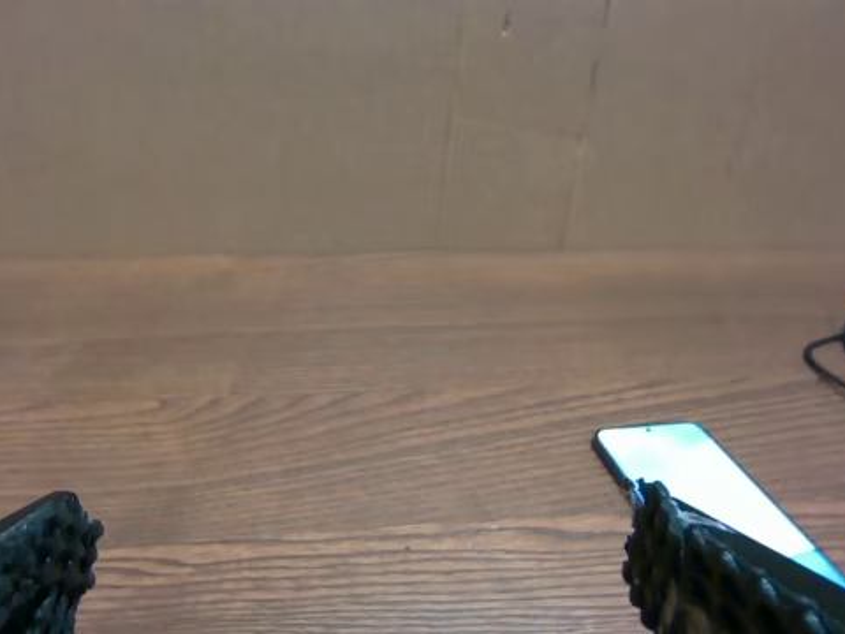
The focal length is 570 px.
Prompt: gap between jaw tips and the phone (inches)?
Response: 12.7 in

